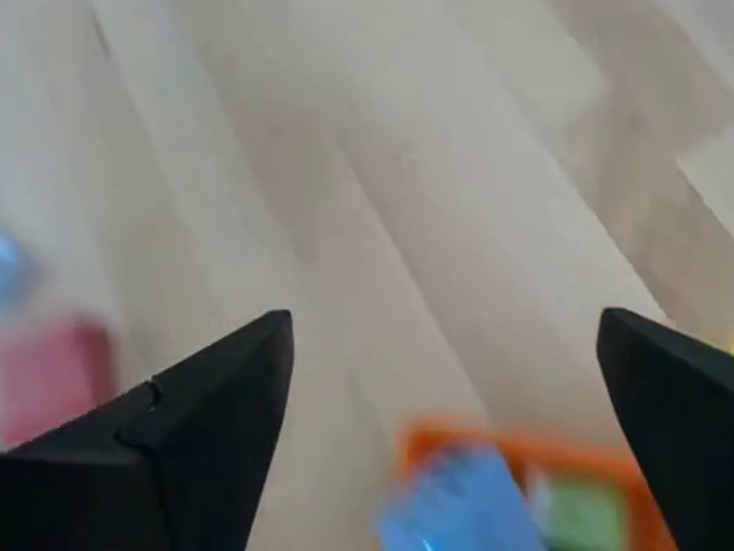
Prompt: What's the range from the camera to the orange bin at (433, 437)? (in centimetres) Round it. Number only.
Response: 20

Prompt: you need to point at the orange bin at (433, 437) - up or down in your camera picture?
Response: down

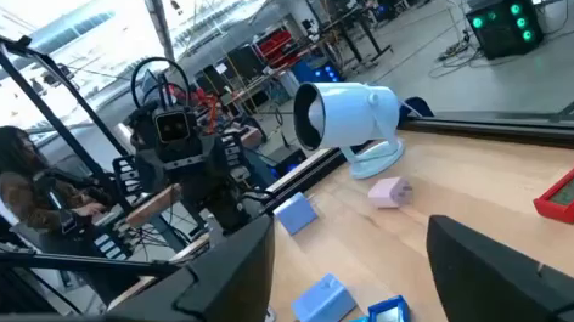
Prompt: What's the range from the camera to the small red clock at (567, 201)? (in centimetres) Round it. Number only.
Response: 34

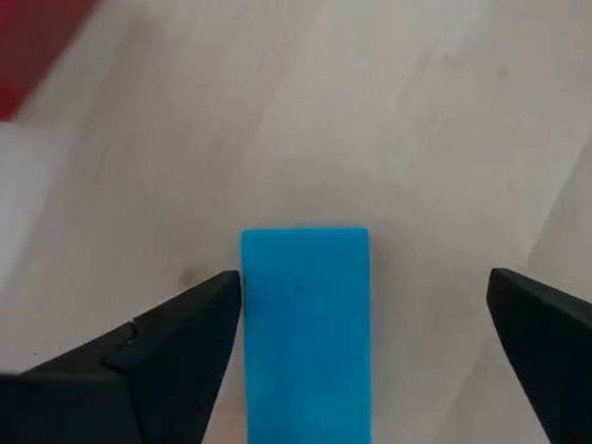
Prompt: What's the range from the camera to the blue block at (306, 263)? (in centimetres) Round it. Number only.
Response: 11

